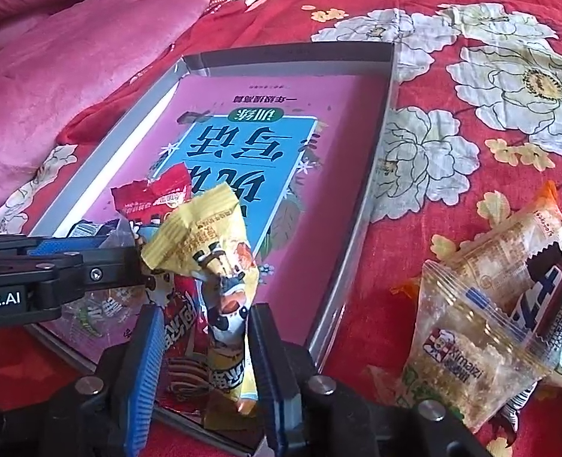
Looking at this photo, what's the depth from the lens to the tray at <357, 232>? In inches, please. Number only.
6.7
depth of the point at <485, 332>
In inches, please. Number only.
4.4
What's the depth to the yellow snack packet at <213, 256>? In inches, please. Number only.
4.5
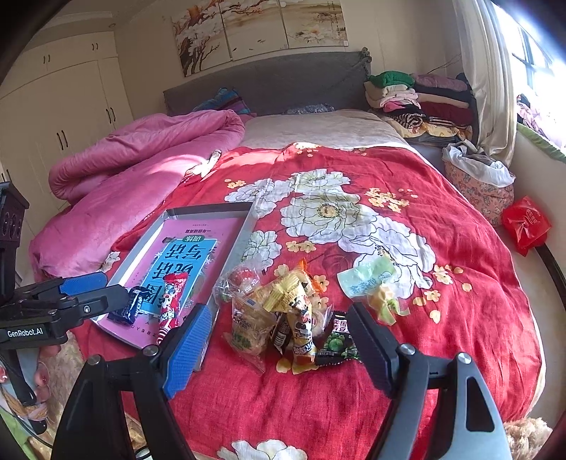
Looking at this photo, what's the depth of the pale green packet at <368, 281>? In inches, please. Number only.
10.1
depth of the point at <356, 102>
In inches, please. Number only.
61.8
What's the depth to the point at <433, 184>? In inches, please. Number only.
16.2
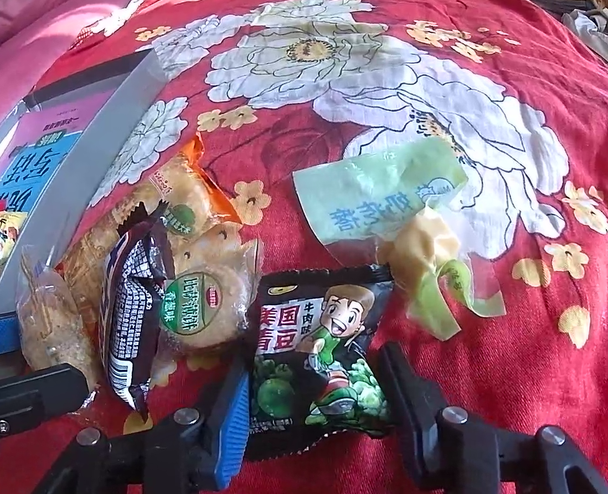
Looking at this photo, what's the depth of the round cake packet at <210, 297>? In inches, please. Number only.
4.7
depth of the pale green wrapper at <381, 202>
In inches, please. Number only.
5.6
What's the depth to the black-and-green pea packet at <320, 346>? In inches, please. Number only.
3.8
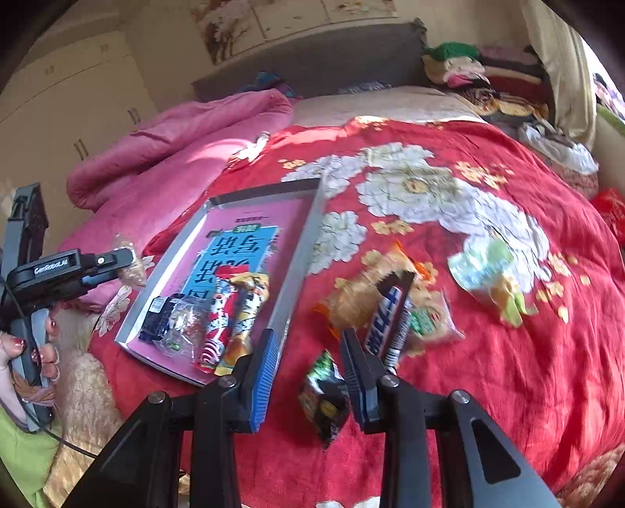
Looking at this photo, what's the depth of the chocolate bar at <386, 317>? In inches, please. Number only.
6.2
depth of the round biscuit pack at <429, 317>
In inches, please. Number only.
6.5
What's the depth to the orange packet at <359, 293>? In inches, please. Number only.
7.5
